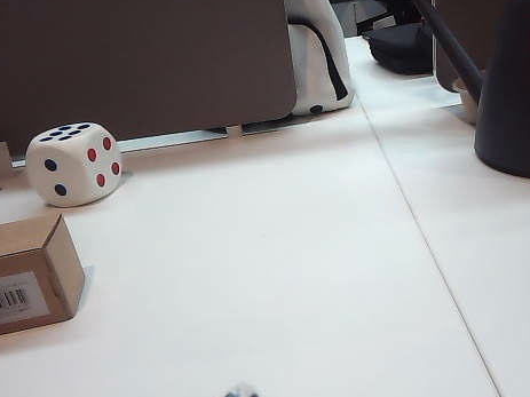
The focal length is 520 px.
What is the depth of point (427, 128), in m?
0.70
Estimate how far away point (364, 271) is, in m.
0.42
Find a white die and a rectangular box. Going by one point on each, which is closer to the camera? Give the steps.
White die: at (73, 159), depth ≈ 59.8 cm
Rectangular box: at (10, 277), depth ≈ 39.5 cm
Comparison: 39.5 < 59.8
Closer: rectangular box
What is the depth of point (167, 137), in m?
0.83
